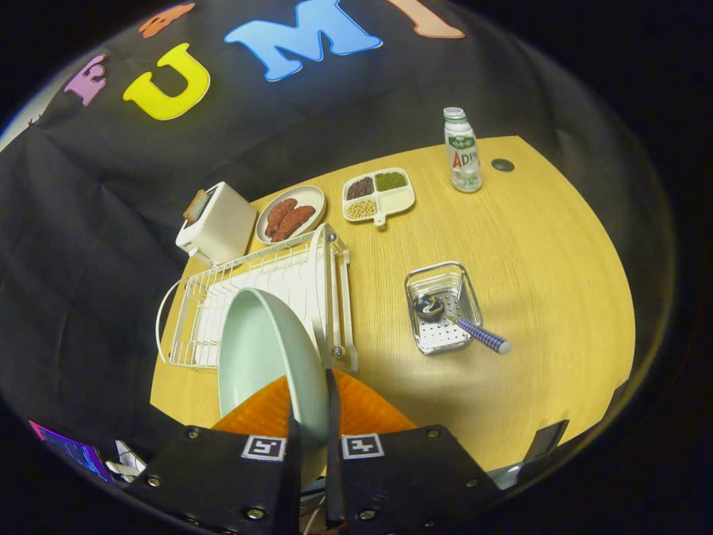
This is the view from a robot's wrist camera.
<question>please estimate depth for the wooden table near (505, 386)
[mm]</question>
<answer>The wooden table near (505, 386) sits about 232 millimetres away.</answer>
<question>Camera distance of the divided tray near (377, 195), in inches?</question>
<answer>Somewhere near 19.9 inches.</answer>
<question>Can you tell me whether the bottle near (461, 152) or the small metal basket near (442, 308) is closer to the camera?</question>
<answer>The small metal basket is nearer.</answer>
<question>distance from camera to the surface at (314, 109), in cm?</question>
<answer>Close to 53.7 centimetres.</answer>
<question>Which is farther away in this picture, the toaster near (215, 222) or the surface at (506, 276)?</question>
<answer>The toaster near (215, 222) is more distant.</answer>
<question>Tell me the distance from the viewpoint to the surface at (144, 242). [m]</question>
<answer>Estimated at 0.746 metres.</answer>
